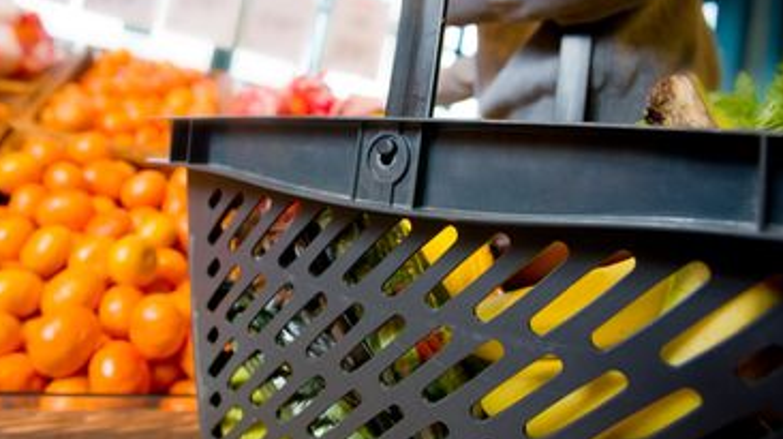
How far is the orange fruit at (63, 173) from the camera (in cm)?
87.5
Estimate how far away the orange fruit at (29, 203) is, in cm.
81.8
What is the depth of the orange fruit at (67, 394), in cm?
56.6
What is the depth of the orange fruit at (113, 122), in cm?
112.4
